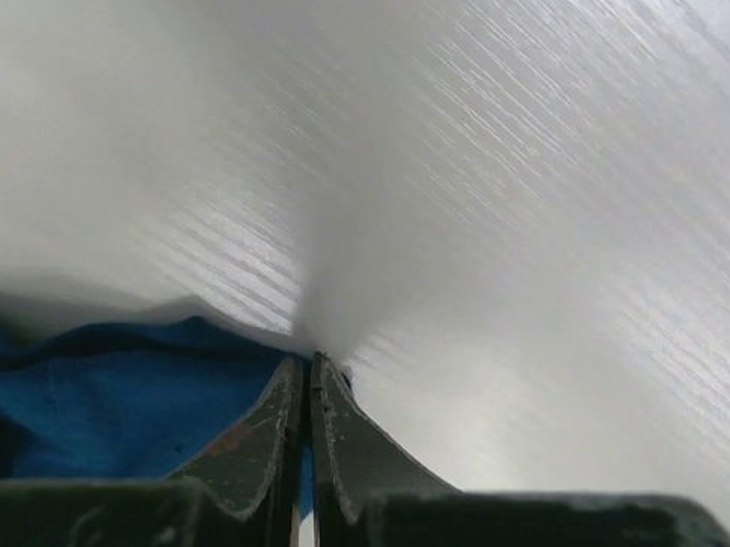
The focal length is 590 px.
**What's the camera depth reading for the navy cloth at 67,406? (Unit: cm) Roughly is fine. Return JSON.**
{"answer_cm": 15}

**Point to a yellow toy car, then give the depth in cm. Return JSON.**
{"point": null, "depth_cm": null}

